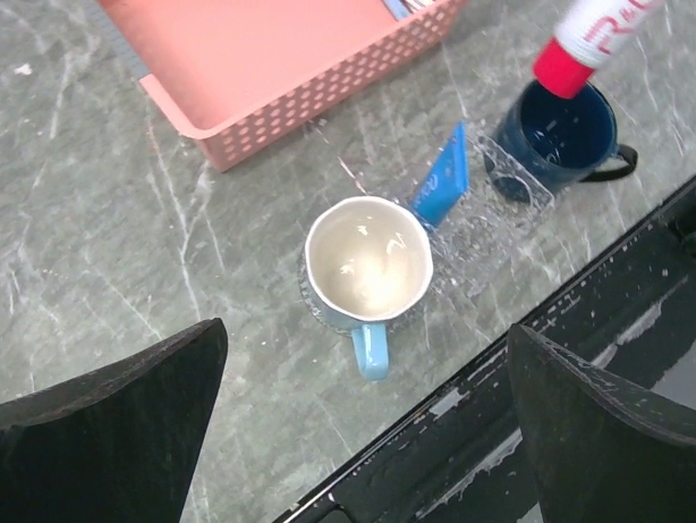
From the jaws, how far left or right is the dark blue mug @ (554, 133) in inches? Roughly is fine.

Close to 6 inches to the right.

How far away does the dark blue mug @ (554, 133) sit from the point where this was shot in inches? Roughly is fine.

Depth: 18 inches.

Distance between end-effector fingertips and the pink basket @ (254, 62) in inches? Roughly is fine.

15 inches in a straight line.

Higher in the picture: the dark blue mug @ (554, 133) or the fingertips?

The dark blue mug @ (554, 133) is higher in the picture.

